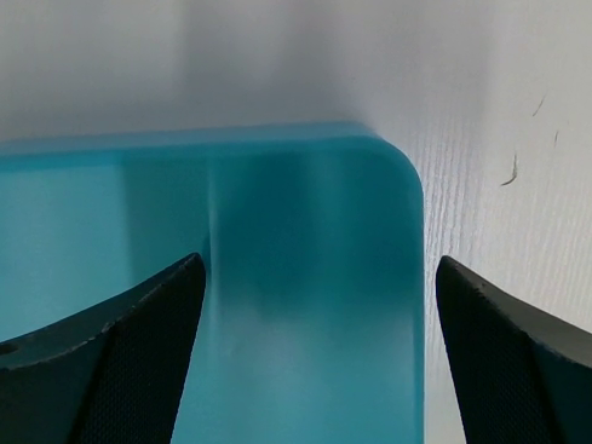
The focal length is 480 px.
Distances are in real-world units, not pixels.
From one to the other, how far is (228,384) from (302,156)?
8.1 cm

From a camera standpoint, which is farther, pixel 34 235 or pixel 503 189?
pixel 503 189

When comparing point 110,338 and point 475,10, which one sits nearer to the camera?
point 110,338

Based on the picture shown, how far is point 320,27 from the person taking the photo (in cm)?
19.3

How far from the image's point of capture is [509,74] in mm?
196

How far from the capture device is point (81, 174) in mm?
145

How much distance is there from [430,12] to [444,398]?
0.186 metres

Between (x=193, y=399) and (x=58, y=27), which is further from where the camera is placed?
(x=58, y=27)

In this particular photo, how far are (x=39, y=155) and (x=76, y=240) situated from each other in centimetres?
2.8

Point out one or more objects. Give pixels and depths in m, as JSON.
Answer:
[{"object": "box", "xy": [82, 196], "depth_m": 0.147}]

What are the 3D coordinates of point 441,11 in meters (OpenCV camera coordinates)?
(0.060, -0.087, 0.190)

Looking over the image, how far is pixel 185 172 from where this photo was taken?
0.473 feet

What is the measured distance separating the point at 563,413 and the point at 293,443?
0.121 m

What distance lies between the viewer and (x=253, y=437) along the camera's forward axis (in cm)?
16.9

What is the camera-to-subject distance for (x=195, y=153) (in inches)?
5.64

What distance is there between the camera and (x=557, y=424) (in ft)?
0.226

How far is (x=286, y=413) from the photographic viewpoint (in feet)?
0.546

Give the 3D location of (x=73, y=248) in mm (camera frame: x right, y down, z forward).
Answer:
(-69, 8, 151)
